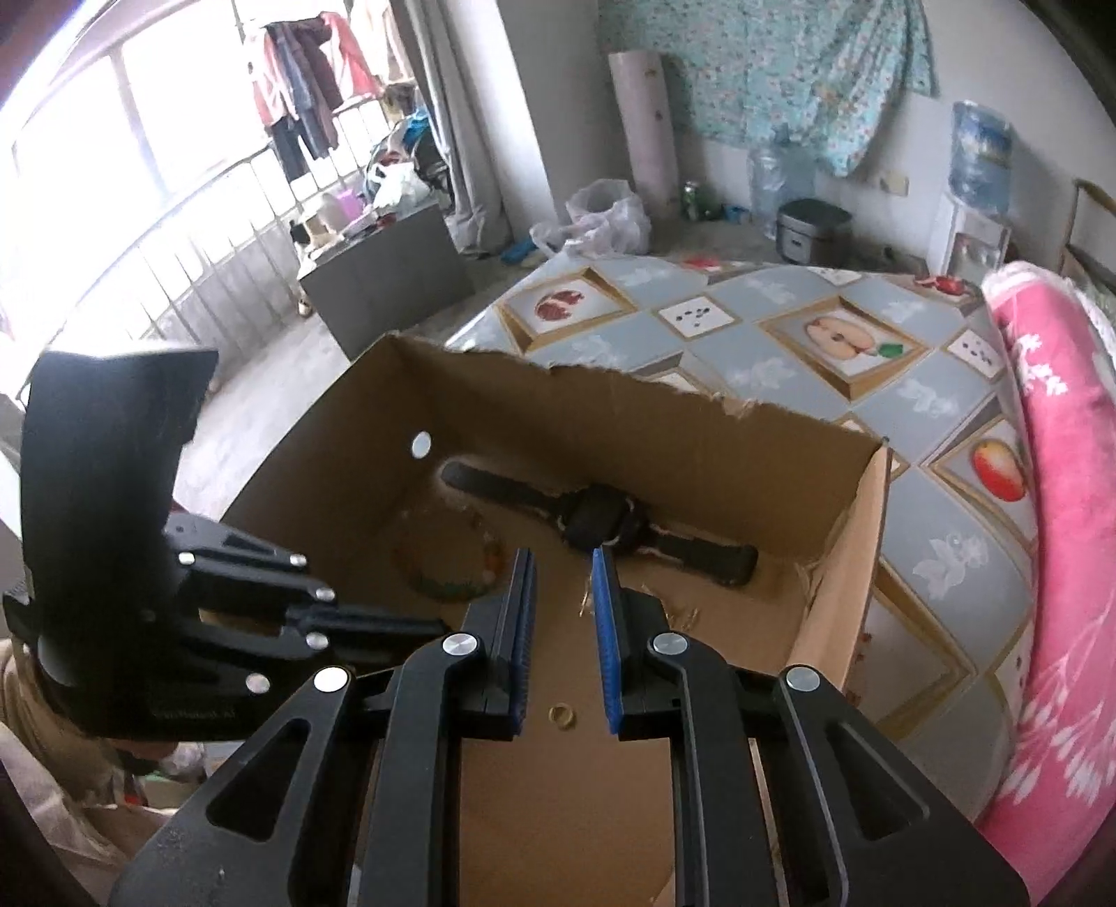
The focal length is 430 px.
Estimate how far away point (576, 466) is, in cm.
26.8
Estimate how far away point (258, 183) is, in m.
1.350
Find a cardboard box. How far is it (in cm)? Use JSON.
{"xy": [567, 817], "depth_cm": 16.3}
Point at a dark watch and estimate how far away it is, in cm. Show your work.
Position in the image: (591, 518)
Edges: (590, 553), (606, 485)
Span in the image = sqrt((606 - 590)^2 + (553 - 485)^2) = 70 px
Real span: about 4.2 cm
Distance = focal length * real span / span in the image = 430 * 4.2 / 70 = 25.8 cm
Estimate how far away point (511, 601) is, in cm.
9.1
